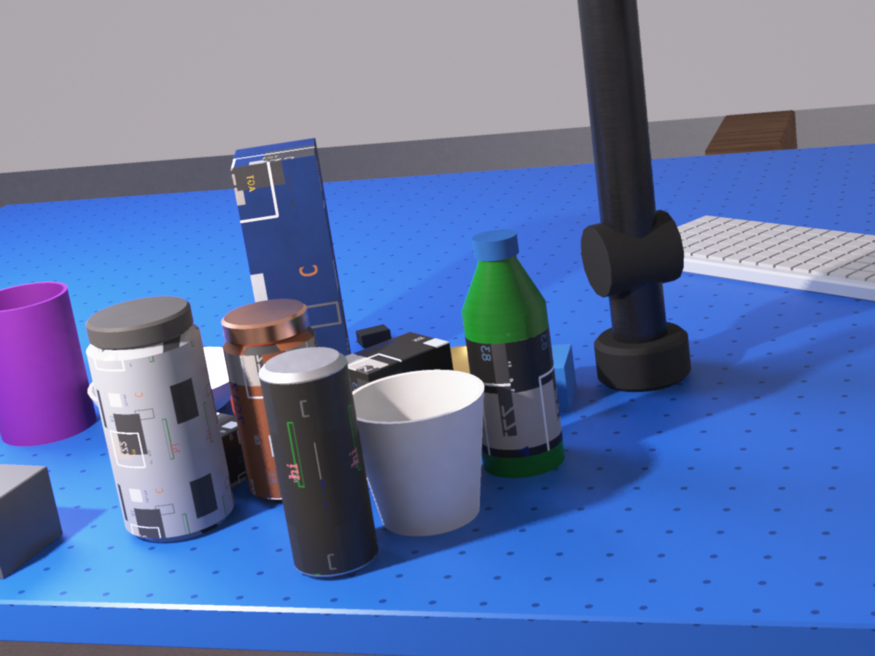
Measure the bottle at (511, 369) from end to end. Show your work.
Real size ≈ 16.8 cm
Edges: (493, 230), (526, 477)
Size in the image = √((526 − 493)² + (477 − 230)²) = 249 px
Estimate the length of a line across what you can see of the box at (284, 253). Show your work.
Real size ≈ 6.8 cm
Edges: (247, 260), (332, 245)
Size in the image = √((332 − 247)² + (260 − 245)²) = 86 px
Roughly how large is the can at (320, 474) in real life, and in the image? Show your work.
Real size ≈ 14.0 cm
Edges: (299, 349), (338, 577)
Size in the image = √((338 − 299)² + (577 − 349)²) = 231 px
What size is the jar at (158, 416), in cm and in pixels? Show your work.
Real size ≈ 16.1 cm
Edges: (135, 299), (182, 538)
Size in the image = √((182 − 135)² + (538 − 299)²) = 244 px
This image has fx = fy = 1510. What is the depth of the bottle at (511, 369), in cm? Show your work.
Depth = focal length × real size / size in the image = 1510 × 16.8 / 249 = 101.9 cm
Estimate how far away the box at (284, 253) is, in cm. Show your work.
Depth = focal length × real size / size in the image = 1510 × 6.8 / 86 = 119.4 cm
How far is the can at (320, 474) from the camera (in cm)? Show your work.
Depth = focal length × real size / size in the image = 1510 × 14.0 / 231 = 91.5 cm
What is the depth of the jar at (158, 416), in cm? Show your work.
Depth = focal length × real size / size in the image = 1510 × 16.1 / 244 = 99.6 cm
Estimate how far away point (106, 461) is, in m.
1.160
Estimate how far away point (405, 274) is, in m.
1.543
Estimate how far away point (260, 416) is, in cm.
101.1
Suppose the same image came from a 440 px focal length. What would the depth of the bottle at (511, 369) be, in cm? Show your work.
Depth = focal length × real size / size in the image = 440 × 16.8 / 249 = 29.7 cm
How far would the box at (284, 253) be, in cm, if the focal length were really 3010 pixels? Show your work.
Depth = focal length × real size / size in the image = 3010 × 6.8 / 86 = 238.0 cm
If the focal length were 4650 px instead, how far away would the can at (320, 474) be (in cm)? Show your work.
Depth = focal length × real size / size in the image = 4650 × 14.0 / 231 = 281.8 cm
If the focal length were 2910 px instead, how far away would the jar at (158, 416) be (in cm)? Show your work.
Depth = focal length × real size / size in the image = 2910 × 16.1 / 244 = 192.0 cm
